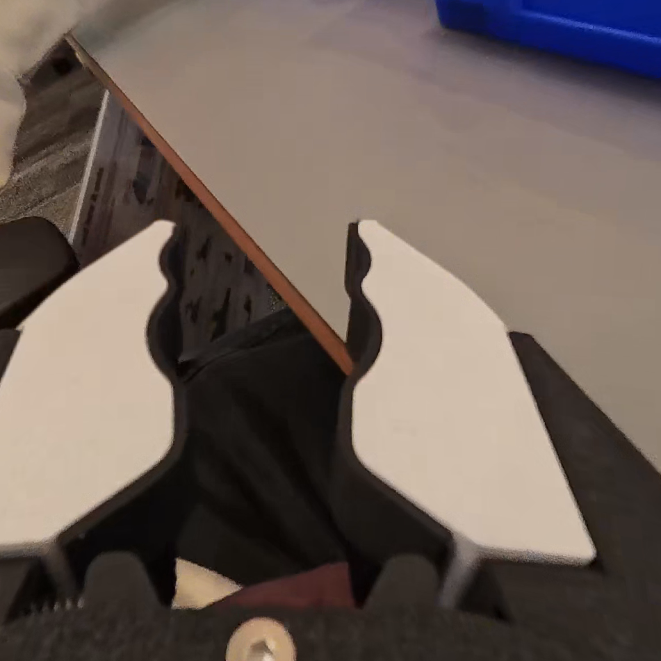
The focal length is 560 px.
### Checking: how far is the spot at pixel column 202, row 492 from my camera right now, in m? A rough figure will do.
Approximately 0.28 m.

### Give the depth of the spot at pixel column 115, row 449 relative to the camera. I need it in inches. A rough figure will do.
The camera is 3 in from the spot at pixel column 115, row 449.

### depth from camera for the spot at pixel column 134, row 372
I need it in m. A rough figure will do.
Roughly 0.08 m.

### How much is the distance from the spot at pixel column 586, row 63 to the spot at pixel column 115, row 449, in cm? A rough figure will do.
approx 23 cm

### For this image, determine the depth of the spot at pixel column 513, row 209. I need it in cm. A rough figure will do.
The spot at pixel column 513, row 209 sits about 18 cm away.

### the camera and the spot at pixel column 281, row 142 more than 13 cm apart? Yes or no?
Yes.

